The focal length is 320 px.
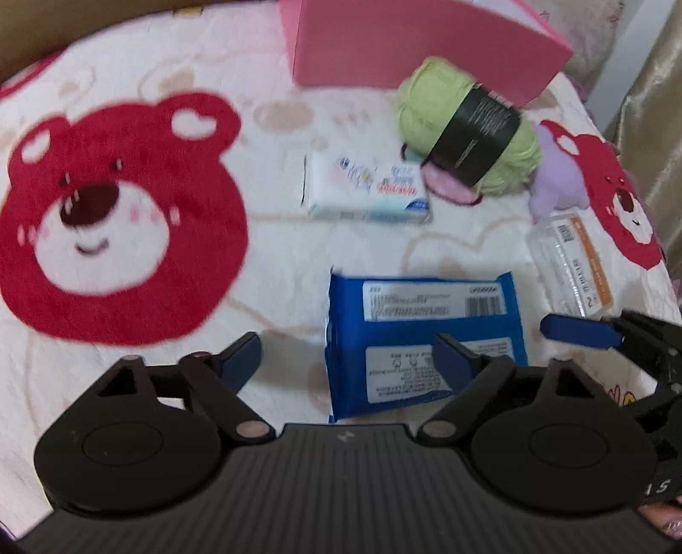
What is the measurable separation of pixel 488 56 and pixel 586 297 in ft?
0.75

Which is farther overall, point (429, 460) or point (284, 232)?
point (284, 232)

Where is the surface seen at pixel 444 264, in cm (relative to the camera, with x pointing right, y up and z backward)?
(6.8, -0.1, -20.5)

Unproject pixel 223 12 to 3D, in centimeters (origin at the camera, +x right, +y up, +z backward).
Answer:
(-14.3, 29.9, -27.3)

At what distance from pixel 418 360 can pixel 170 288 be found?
0.14 m

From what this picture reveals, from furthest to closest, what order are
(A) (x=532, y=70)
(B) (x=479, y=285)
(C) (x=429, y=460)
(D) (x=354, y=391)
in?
(A) (x=532, y=70), (B) (x=479, y=285), (D) (x=354, y=391), (C) (x=429, y=460)

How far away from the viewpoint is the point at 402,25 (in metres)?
0.19

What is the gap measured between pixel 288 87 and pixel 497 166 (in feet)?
0.60

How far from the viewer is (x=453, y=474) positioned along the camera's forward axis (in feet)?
0.15

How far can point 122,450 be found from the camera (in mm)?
45

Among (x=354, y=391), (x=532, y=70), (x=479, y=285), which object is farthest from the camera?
(x=532, y=70)

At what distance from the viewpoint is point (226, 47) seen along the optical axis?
249mm

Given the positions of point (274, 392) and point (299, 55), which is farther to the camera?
point (299, 55)

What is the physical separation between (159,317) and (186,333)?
0.062 ft

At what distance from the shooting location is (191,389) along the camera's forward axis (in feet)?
0.25

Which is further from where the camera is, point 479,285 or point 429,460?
point 479,285

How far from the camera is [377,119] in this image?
0.25 m

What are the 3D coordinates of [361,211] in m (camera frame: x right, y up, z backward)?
(0.012, 0.032, -0.198)

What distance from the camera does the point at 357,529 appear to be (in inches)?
1.39

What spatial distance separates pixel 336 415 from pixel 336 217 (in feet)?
0.39

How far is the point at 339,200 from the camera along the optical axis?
191 millimetres

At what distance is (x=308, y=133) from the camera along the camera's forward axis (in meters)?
0.23

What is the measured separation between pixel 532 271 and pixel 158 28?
1.496ft
